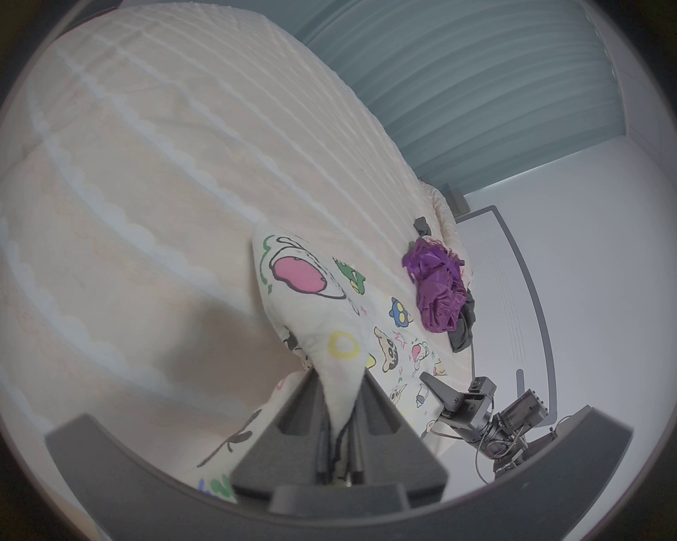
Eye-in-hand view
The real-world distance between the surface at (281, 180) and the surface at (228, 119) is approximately 103 millimetres.
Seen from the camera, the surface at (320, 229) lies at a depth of 220 millimetres.
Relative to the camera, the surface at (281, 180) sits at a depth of 194 millimetres.
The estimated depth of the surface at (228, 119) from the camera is 156 millimetres.
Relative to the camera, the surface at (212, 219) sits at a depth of 125 millimetres.
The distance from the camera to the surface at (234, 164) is 153 millimetres.
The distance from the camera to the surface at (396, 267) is 356 millimetres.
